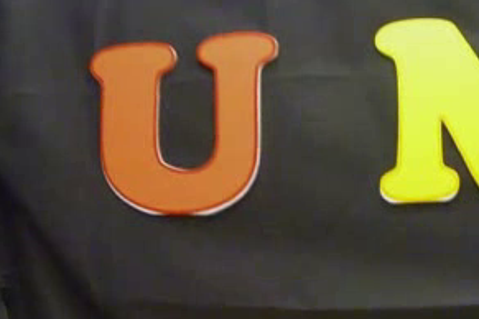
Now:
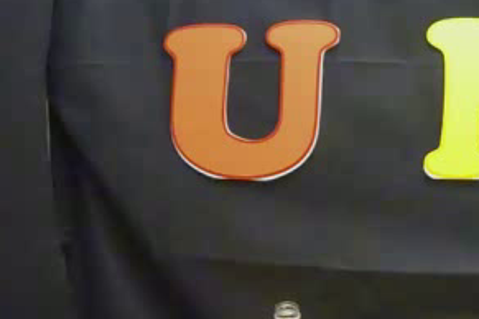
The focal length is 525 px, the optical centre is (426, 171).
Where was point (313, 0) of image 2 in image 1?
[249, 11]
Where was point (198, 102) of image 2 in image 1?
[129, 131]
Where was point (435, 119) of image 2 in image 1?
[390, 134]
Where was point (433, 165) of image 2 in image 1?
[391, 186]
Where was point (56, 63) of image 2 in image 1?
out of view
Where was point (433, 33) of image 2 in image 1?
[382, 39]
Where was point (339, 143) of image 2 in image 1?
[285, 168]
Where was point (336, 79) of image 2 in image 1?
[277, 97]
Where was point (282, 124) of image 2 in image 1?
[220, 149]
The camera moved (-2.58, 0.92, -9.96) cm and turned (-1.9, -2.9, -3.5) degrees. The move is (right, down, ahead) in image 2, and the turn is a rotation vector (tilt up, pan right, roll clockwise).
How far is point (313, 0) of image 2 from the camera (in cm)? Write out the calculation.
Match in image 1: (249, 11)
Lens distortion: too large to triangulate
Depth ≈ 85.6 cm
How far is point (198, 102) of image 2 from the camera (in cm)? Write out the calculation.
Match in image 1: (129, 131)
Lens distortion: too large to triangulate
Depth ≈ 85.2 cm
